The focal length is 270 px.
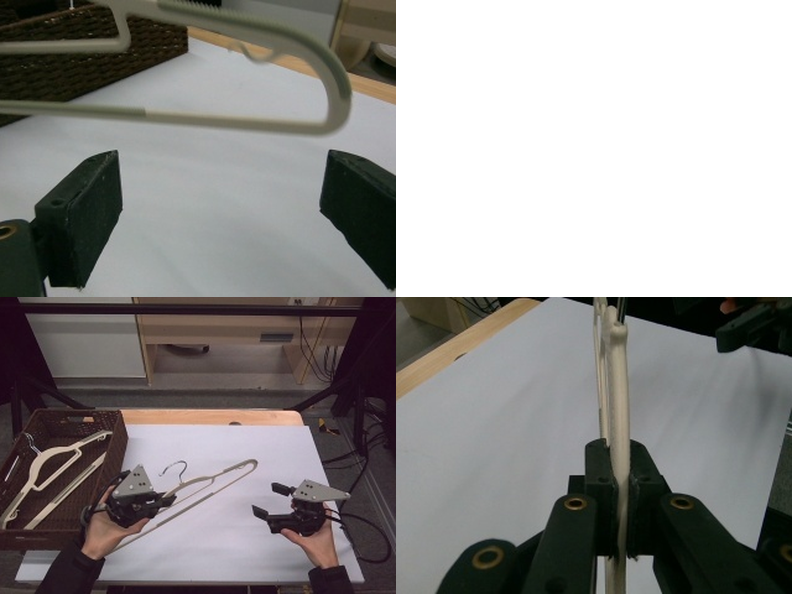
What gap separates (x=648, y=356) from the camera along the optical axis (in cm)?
44.9

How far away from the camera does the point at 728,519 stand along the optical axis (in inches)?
11.02

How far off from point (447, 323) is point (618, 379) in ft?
6.260

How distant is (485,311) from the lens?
5.464 feet

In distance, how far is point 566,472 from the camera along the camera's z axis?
1.031 ft

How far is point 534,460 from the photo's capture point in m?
0.324

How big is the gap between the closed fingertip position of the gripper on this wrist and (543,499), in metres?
0.196

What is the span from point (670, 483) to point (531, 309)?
458 millimetres

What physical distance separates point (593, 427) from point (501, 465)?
12.6 centimetres

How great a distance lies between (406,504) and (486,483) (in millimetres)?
89

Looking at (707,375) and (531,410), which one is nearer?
(531,410)

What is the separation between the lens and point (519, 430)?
0.354 metres

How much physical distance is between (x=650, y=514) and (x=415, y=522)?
291 mm

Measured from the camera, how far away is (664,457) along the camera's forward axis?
0.327 m

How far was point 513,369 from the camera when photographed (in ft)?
1.421

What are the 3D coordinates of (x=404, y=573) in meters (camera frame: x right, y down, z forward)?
(-0.180, 0.121, 0.246)

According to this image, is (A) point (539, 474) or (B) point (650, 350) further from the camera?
(B) point (650, 350)

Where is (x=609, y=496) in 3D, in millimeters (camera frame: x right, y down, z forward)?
(5, 15, 81)

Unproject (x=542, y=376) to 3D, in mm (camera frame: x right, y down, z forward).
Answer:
(-81, -108, 421)

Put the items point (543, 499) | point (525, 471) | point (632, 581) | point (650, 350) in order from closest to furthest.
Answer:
point (632, 581) → point (543, 499) → point (525, 471) → point (650, 350)

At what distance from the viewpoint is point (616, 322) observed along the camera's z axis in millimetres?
86

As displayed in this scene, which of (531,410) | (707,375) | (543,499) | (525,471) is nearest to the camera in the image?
(543,499)

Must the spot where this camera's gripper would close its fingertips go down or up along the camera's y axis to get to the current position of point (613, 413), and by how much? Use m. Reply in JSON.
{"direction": "up", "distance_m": 0.018}

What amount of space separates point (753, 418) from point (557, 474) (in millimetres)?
268

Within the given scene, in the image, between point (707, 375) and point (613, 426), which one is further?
point (707, 375)

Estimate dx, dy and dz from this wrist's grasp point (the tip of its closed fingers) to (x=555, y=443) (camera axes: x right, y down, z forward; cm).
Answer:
(-5.5, -1.0, 22.7)

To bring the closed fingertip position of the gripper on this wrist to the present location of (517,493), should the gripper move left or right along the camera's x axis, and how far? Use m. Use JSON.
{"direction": "left", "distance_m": 0.091}
